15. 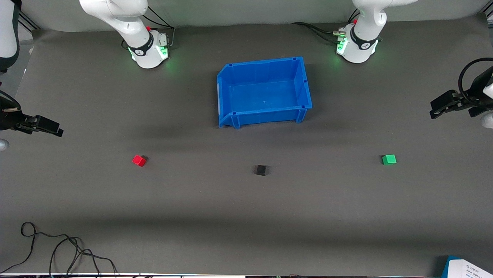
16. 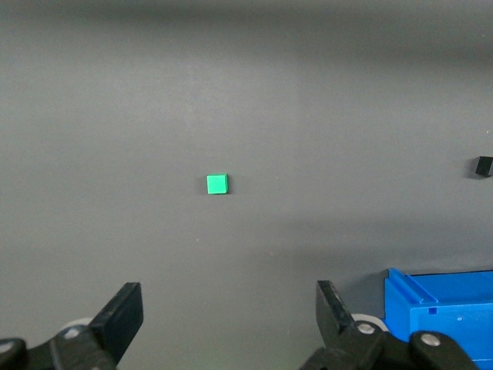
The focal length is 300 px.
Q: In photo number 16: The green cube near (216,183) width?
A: 42 mm
